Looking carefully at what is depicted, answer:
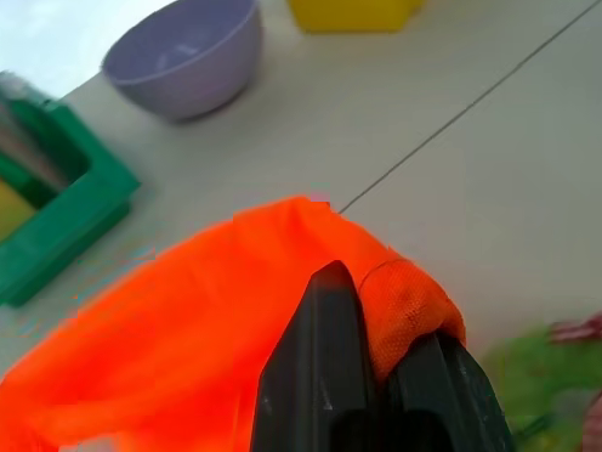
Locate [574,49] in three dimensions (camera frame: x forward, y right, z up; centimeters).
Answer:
(29.1, 16.8, 10.9)

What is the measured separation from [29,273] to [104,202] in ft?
0.207

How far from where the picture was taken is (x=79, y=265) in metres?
0.326

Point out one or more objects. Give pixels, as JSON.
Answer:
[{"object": "soft orange pouch", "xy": [203, 350]}]

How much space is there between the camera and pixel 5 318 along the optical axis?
317 mm

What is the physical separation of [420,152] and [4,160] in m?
0.269

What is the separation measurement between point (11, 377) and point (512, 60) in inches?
12.37

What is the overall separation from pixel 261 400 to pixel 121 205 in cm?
30.1

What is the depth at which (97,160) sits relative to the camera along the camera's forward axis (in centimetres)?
31.4

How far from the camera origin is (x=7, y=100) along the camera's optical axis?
34.4 centimetres

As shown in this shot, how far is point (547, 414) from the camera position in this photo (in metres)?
0.149

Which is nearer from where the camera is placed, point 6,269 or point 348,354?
point 348,354

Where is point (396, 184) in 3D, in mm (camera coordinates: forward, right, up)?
(267, 53, 23)

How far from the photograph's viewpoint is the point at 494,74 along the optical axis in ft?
0.988

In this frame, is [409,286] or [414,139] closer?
[409,286]

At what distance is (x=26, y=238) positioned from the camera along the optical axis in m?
0.294

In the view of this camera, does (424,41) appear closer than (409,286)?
No

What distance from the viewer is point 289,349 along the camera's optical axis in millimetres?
68
